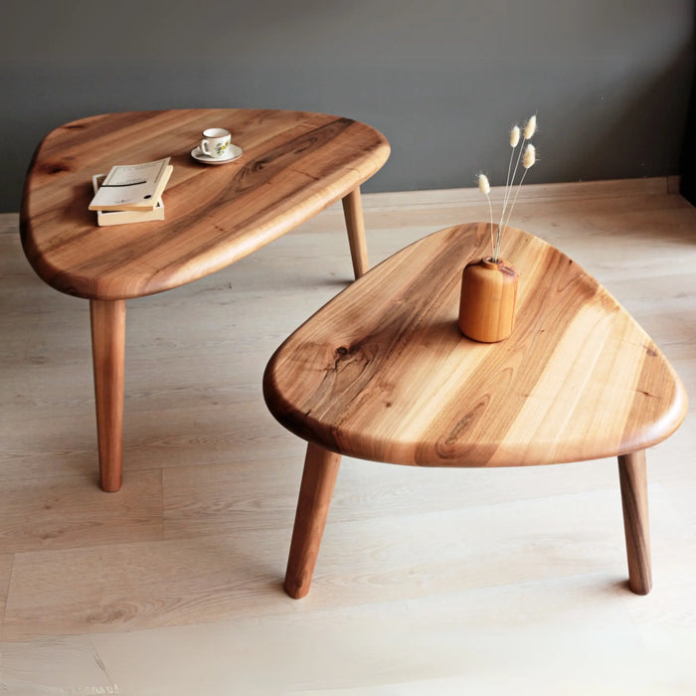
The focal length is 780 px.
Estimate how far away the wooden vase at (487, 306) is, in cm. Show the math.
Edge pixels: (491, 257), (483, 344)
Real size ≈ 13.8 cm
Size in pixels = √((491 − 483)² + (344 − 257)²) = 87 px
Depth = focal length × real size / size in pixels = 780 × 13.8 / 87 = 123.7 cm
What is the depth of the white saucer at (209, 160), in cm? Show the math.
Edge pixels: (190, 156), (242, 153)
Real size ≈ 11.9 cm
Size in pixels = √((242 − 190)² + (156 − 153)²) = 52 px
Depth = focal length × real size / size in pixels = 780 × 11.9 / 52 = 178.5 cm
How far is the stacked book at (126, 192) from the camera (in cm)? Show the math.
Edge pixels: (93, 177), (170, 177)
Real size ≈ 15.7 cm
Size in pixels = 170 − 93 = 77 px
Depth = focal length × real size / size in pixels = 780 × 15.7 / 77 = 159.0 cm
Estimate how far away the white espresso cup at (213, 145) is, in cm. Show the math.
Edge pixels: (199, 143), (230, 143)
Real size ≈ 7.1 cm
Size in pixels = 230 − 199 = 31 px
Depth = focal length × real size / size in pixels = 780 × 7.1 / 31 = 178.6 cm
